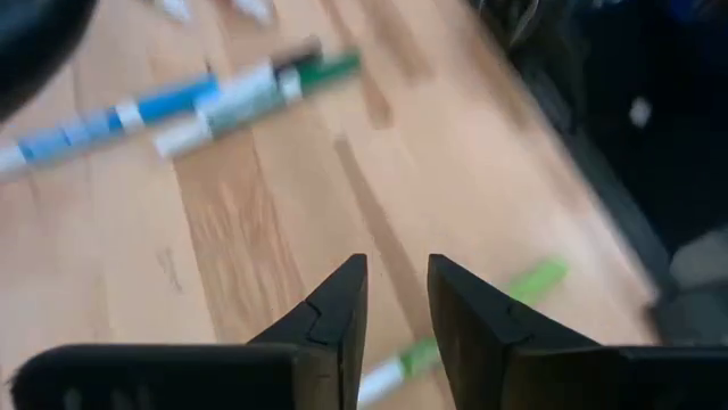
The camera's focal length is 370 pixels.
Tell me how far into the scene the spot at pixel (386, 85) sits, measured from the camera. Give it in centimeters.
About 25.2 cm
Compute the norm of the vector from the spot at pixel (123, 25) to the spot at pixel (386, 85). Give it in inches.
About 7.1 in
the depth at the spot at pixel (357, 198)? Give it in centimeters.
About 21.7 cm
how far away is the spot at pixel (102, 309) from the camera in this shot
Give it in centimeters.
About 17.7 cm
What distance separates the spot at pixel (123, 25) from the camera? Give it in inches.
About 9.6 in
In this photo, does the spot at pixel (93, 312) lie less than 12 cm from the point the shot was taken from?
No
